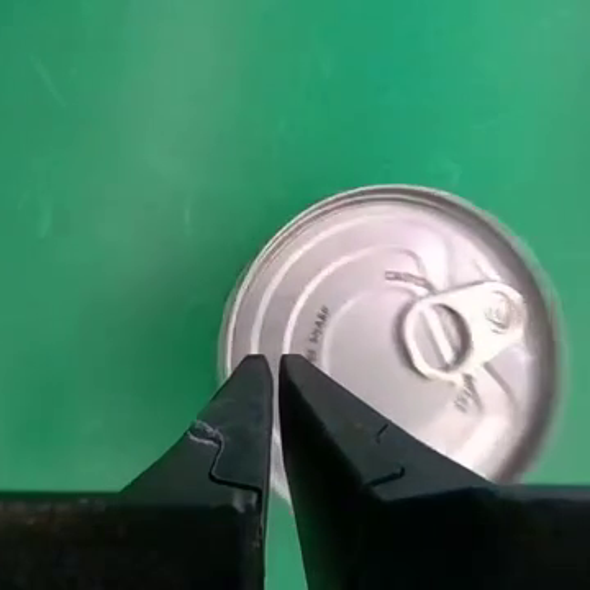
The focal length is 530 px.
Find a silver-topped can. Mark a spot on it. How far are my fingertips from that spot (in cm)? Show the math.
Where the fingertips would meet: pixel (286, 387), depth ≈ 10.9 cm
Silver-topped can: pixel (394, 289), depth ≈ 12.8 cm
Ahead = object depth - fingertip depth = 12.8 - 10.9 = 1.9 cm
Right of the fingertips ≈ 2.8 cm
Down from the fingertips ≈ -2.0 cm
Distance = √(ahead² + right² + down²) = √(1.9² + 2.8² + (-2.0)²) = 3.9 cm
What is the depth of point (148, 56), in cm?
16.0
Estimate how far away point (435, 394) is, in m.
0.128
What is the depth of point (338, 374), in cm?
12.5
